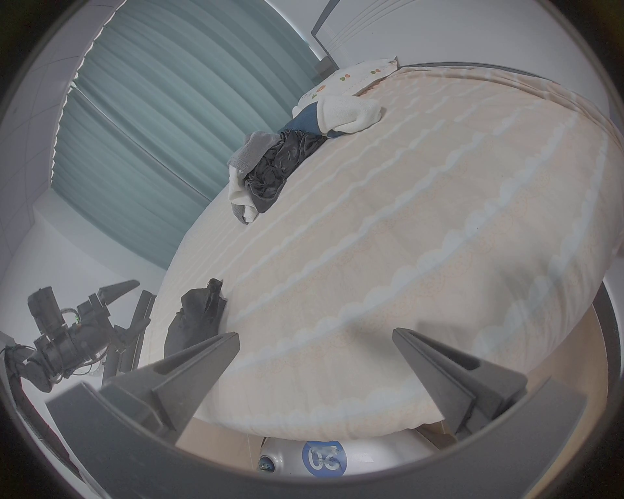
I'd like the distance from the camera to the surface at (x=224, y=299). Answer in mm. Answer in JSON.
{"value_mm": 306}
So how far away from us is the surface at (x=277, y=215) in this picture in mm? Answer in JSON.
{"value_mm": 338}
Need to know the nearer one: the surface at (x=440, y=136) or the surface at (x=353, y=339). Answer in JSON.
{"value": "surface at (x=353, y=339)"}
